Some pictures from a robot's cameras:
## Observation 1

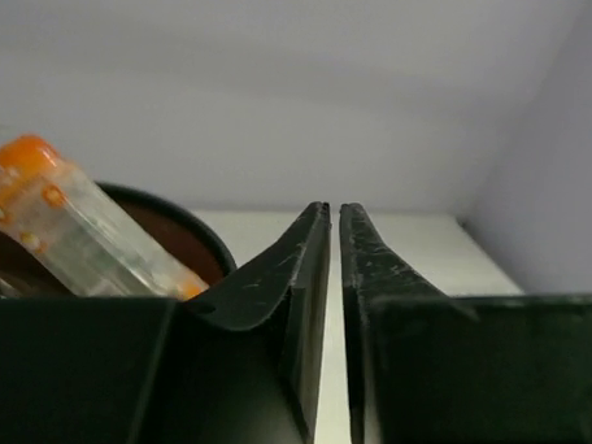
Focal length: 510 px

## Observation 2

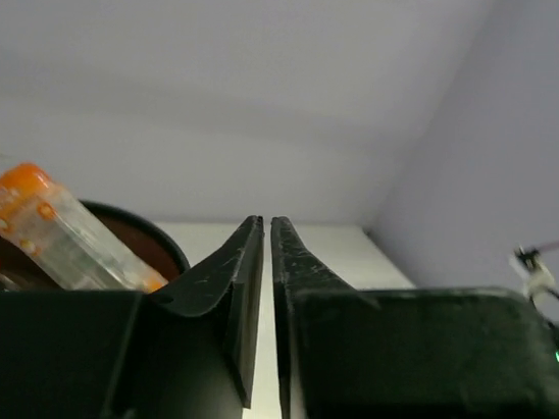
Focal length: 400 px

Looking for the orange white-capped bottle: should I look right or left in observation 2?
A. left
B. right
A
